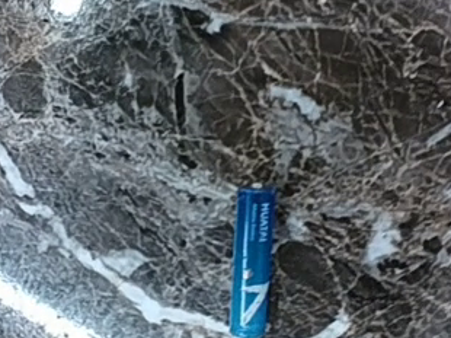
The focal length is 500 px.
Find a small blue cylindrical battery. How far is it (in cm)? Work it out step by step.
Position in the image: (253, 236)
Edge pixels: (233, 261), (272, 263)
Size in pixels = sqrt((272 - 233)**2 + (263 - 261)**2) = 39 px
Physical size ~ 1.0 cm
Depth = focal length * physical size / size in pixels = 500 * 1.0 / 39 = 12.8 cm
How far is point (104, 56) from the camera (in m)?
0.138
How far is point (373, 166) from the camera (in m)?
0.136
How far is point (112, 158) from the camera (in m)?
0.139
